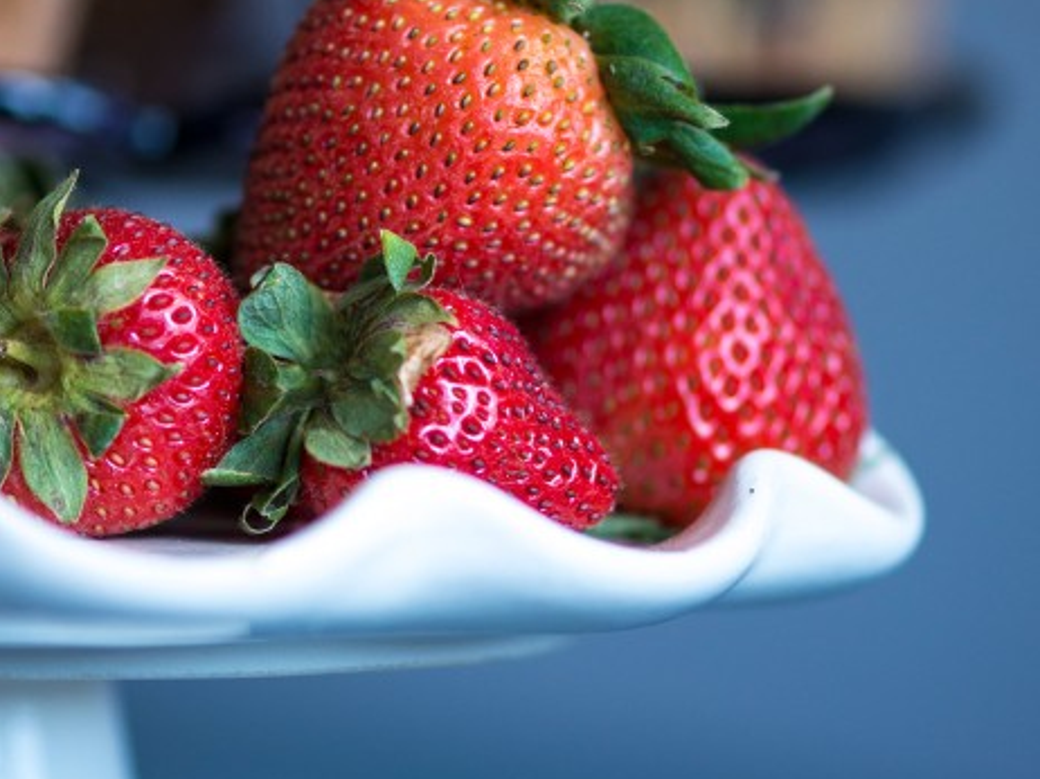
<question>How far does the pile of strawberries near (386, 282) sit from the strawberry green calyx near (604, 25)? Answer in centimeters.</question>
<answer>4.3 cm</answer>
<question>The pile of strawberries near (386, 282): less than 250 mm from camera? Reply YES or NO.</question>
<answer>NO</answer>
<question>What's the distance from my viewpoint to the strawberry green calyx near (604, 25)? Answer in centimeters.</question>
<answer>48.4 cm</answer>
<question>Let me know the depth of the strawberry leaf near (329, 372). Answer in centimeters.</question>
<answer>46.6 cm</answer>
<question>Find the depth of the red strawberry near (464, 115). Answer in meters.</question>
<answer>0.475 m</answer>
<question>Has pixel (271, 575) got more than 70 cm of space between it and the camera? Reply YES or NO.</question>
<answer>NO</answer>
